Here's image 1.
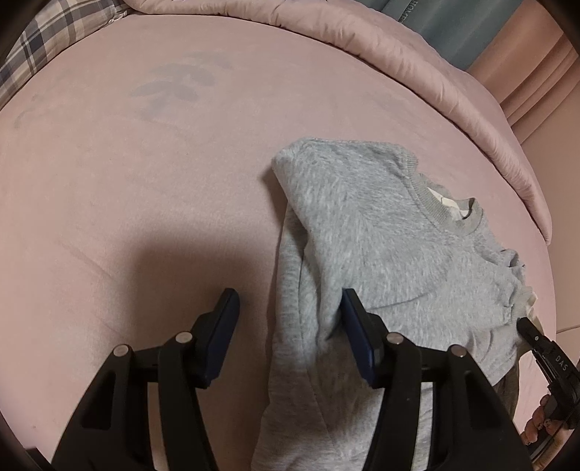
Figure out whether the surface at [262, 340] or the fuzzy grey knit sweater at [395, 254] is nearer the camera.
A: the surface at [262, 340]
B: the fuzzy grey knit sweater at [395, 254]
A
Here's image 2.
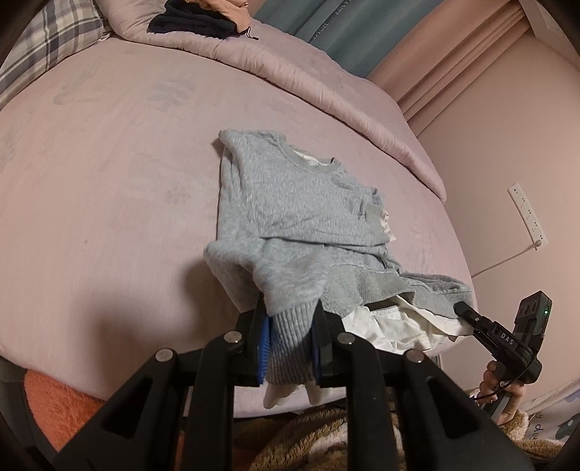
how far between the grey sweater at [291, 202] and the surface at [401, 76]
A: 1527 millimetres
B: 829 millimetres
A
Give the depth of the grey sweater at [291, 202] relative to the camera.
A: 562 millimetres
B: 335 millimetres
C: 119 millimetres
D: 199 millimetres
B
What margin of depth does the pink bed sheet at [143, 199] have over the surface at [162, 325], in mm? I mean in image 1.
22 millimetres.
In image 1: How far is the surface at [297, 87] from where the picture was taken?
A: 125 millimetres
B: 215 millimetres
B
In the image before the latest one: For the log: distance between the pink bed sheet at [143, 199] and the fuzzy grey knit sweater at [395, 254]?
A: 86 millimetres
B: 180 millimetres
B
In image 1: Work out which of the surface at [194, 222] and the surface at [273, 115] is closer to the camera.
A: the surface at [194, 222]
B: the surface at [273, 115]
A
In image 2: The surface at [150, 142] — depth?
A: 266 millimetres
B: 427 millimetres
A
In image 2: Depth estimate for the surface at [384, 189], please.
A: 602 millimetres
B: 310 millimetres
A
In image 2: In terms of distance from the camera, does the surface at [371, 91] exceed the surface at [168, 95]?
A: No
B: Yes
B
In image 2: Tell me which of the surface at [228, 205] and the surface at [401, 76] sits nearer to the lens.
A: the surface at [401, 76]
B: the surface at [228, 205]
B
